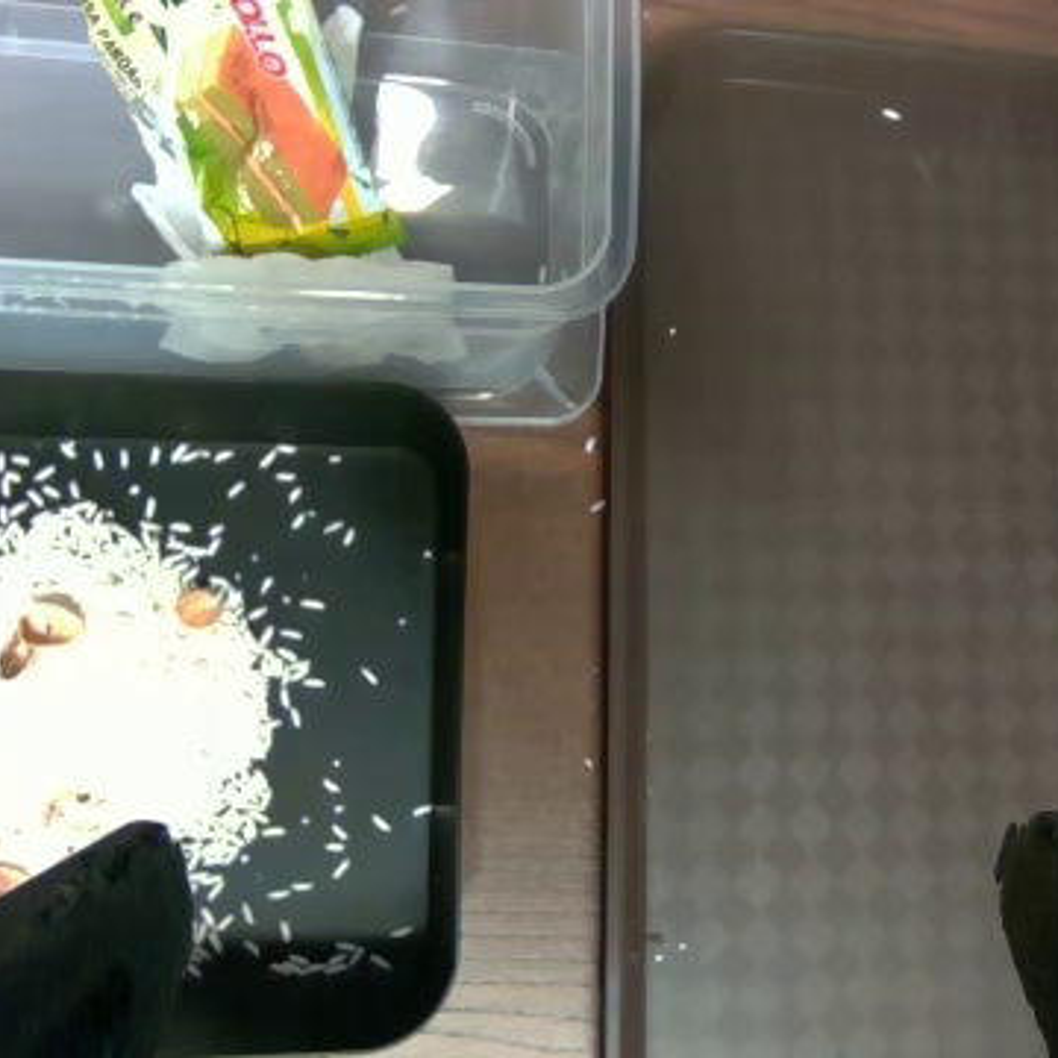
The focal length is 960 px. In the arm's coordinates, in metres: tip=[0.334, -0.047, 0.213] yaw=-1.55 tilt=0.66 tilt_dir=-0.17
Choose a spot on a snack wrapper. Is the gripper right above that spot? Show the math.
Snack wrapper: pixel (218, 63)
Where the gripper would land: (485, 761)
Offset right in the image: about -0.078 m
Offset up in the image: about 0.184 m
Image right, in the arm's axes = (cos(yaw), sin(yaw)) = (cos(-1.55), sin(-1.55)) = (0.021, -1.000)
Image up, in the arm's axes = (-sin(yaw), cos(yaw)) = (1.000, 0.021)
Move = offset right * image right + offset up * image up = -0.078 * (0.021, -1.000) + 0.184 * (1.000, 0.021) = (0.182, 0.082) m
Goal = tip + move = (0.334, -0.047) + (0.182, 0.082) = (0.516, 0.035) m
Length of the move = sqrt(0.182^2 + 0.082^2) = 0.200 m
Lined up (within 0.02 m)? 0.200 >= 0.02, so no
